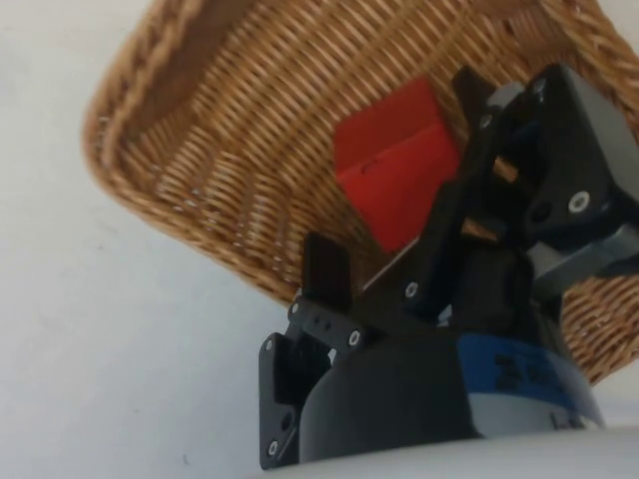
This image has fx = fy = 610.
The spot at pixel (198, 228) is 62 millimeters above the table.
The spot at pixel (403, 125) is 57 millimeters above the table.
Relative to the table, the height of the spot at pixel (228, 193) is 36 millimeters.
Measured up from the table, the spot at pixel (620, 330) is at 48 millimeters.
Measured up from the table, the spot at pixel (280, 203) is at 23 millimeters.
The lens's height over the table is 289 millimeters.
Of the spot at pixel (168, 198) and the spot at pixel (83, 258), the spot at pixel (168, 198) is higher.
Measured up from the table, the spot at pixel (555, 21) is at 58 millimeters.
